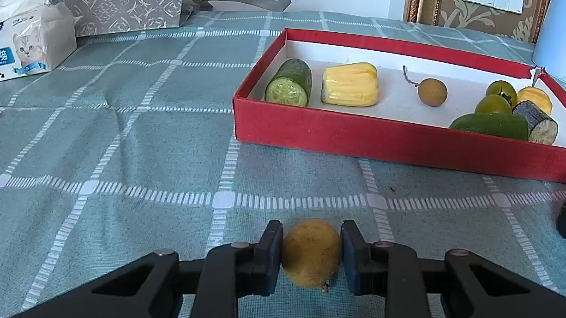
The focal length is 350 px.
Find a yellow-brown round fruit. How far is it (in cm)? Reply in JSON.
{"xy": [310, 259], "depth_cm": 12.5}
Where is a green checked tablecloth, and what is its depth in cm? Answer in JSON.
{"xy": [107, 134], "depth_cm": 23.3}
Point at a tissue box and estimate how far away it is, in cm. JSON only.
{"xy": [22, 46], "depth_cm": 29.7}
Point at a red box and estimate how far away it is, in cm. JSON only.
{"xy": [407, 143], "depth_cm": 21.8}
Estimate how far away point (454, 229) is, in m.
0.18
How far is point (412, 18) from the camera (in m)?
0.67
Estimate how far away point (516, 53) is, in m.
0.54
